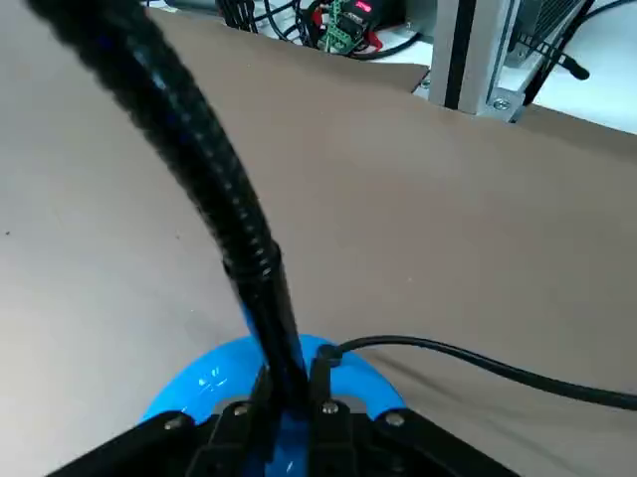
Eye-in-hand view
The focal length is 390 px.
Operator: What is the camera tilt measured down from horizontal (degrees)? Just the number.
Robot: 54
